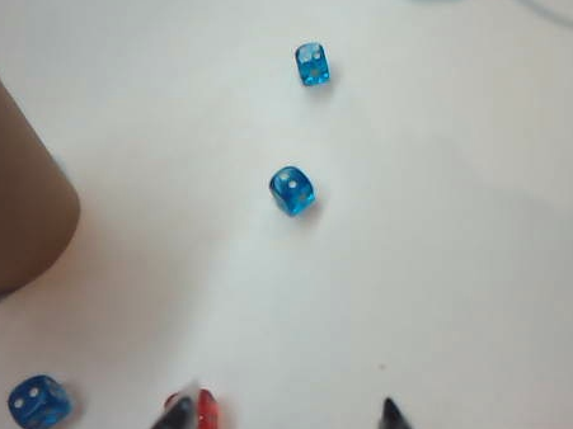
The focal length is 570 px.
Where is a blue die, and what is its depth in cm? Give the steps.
Position in the image: (38, 401)
Endpoints: (23, 381), (53, 425)
Span in the image = sqrt((53 - 23)^2 + (425 - 381)^2) = 53 px
Real span: about 1.5 cm
Distance = focal length * real span / span in the image = 570 * 1.5 / 53 = 16.1 cm
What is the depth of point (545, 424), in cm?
15.4
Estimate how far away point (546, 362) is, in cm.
16.2
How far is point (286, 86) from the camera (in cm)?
23.4
